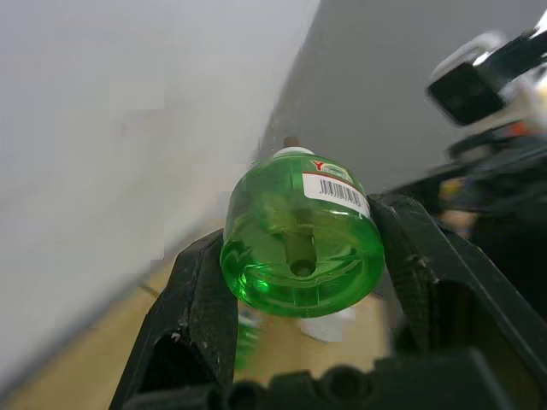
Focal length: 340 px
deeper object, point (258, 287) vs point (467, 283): Point (258, 287).
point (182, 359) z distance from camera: 6.4 cm.
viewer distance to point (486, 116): 20.1 cm.
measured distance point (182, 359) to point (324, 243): 4.3 cm.
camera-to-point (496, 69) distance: 19.1 cm.
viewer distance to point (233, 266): 8.7 cm.
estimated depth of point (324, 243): 8.6 cm.
